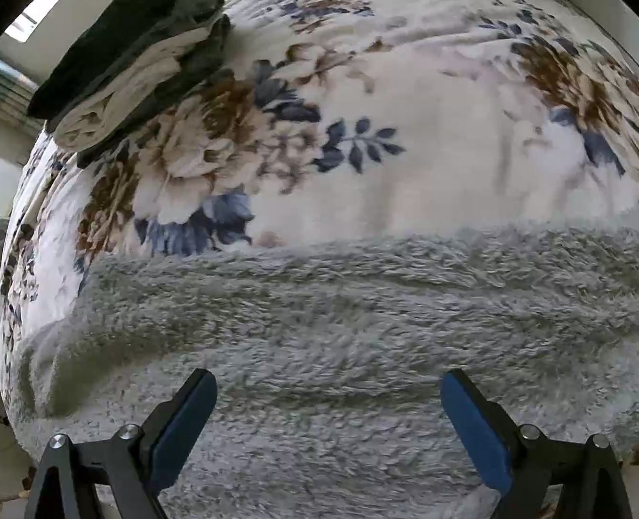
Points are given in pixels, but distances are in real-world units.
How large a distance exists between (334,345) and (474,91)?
242 mm

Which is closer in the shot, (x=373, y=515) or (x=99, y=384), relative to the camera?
(x=373, y=515)

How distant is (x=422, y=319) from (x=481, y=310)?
3.6cm

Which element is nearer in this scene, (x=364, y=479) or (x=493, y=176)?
(x=364, y=479)

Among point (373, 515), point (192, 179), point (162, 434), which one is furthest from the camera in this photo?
point (192, 179)

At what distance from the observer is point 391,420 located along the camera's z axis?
0.131m

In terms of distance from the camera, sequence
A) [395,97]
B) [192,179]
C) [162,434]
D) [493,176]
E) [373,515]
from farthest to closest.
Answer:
[192,179] → [395,97] → [493,176] → [373,515] → [162,434]

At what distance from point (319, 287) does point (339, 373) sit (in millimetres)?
52

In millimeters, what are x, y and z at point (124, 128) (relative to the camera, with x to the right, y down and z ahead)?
(-284, -200, 314)

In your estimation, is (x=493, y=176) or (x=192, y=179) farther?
(x=192, y=179)

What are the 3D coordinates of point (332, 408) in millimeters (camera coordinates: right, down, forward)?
(7, 83, 143)

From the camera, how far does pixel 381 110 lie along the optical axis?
8.30 inches

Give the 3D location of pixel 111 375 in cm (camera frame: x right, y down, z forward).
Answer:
(-19.1, 9.9, 19.2)

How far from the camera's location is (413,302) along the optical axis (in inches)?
6.00

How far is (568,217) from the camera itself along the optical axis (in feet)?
0.487

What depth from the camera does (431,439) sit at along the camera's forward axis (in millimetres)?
122

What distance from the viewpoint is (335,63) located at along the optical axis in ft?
0.801

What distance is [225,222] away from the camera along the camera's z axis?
0.222 meters

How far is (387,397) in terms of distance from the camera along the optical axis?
0.138m

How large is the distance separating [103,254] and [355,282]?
294mm

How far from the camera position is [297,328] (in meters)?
0.166

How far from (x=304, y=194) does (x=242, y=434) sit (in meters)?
0.171

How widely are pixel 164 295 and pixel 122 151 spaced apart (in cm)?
27.4
